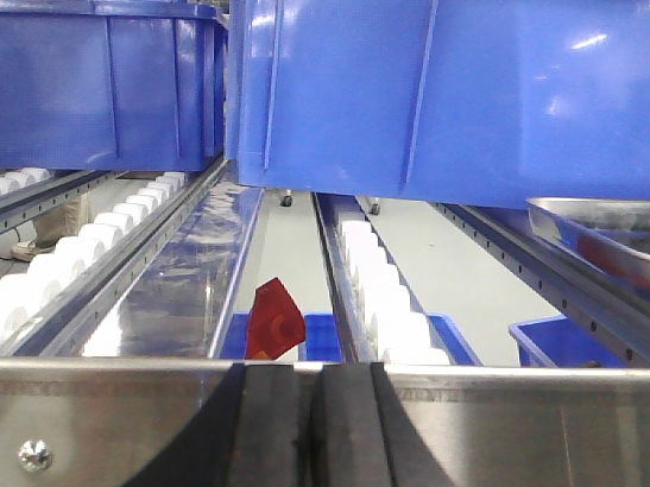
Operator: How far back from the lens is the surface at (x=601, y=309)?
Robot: About 33.8 centimeters.
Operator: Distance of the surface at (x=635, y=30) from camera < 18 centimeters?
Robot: No.
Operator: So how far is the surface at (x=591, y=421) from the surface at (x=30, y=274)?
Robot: About 27.2 centimeters.
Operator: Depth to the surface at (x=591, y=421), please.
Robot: About 16.3 centimeters.
